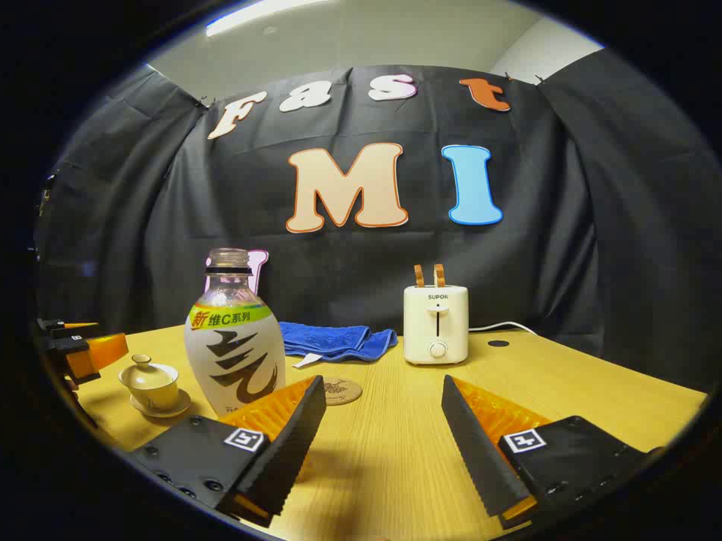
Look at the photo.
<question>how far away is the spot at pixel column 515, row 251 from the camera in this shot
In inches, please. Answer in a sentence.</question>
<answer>As far as I can tell, the spot at pixel column 515, row 251 is 19.5 inches from the camera.</answer>
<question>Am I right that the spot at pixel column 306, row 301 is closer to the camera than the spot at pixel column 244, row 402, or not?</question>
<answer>No.</answer>
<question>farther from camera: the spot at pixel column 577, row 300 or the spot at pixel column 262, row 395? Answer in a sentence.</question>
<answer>From the camera's viewpoint, the farther of the spot at pixel column 577, row 300 and the spot at pixel column 262, row 395 is the spot at pixel column 577, row 300.</answer>
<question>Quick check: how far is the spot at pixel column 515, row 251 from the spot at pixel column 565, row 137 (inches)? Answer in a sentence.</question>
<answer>distance from the spot at pixel column 515, row 251 to the spot at pixel column 565, row 137 is roughly 19.4 inches</answer>
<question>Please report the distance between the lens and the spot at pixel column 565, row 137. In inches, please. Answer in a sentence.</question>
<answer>Along the camera's viewing axis, the spot at pixel column 565, row 137 is 16.6 inches out.</answer>
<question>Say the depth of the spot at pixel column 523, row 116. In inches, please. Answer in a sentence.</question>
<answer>Relative to the camera, the spot at pixel column 523, row 116 sits at a depth of 18.6 inches.</answer>
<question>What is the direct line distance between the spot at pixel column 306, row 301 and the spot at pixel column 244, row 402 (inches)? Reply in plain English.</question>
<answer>Straight-line distance, the spot at pixel column 306, row 301 to the spot at pixel column 244, row 402: 21.6 inches.</answer>
